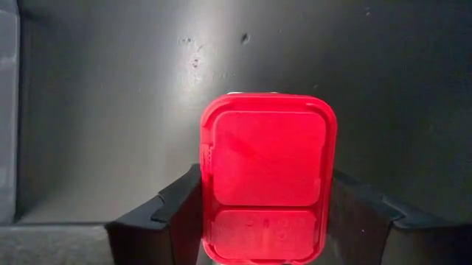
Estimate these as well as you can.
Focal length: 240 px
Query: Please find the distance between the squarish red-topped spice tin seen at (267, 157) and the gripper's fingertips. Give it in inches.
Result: 1.1 in
